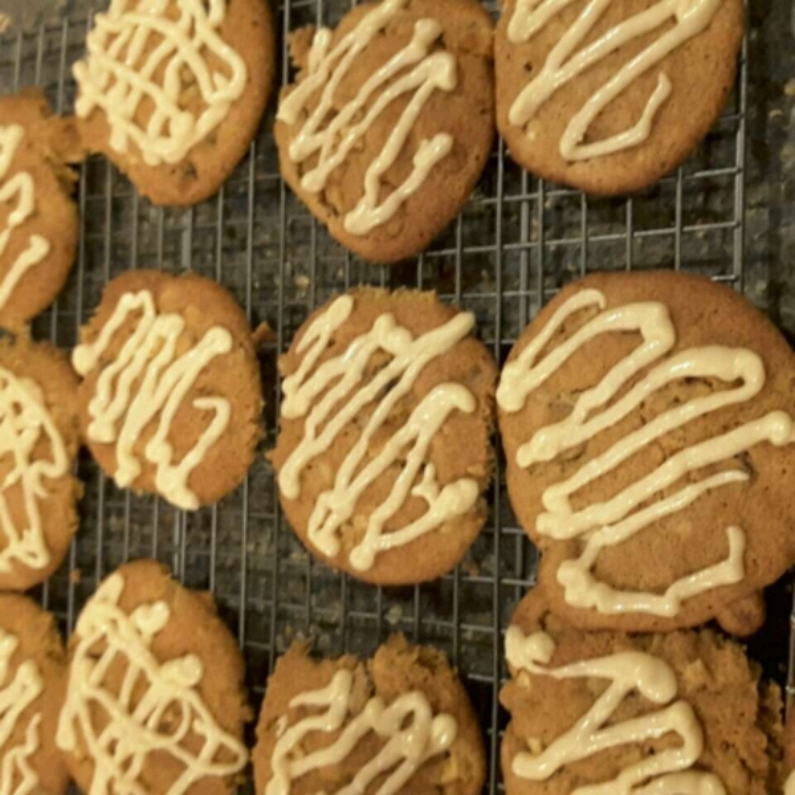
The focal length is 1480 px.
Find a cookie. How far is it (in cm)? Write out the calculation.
Pixel: (387, 433)
Edge pixels: (384, 290), (384, 582)
Apparent size = 582 - 290 = 292 px
Real size ≈ 7.3 cm
Distance = focal length * real size / apparent size = 1480 * 7.3 / 292 = 37.0 cm
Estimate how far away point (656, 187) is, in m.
0.361
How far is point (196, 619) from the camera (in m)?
0.395
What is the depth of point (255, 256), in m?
0.407
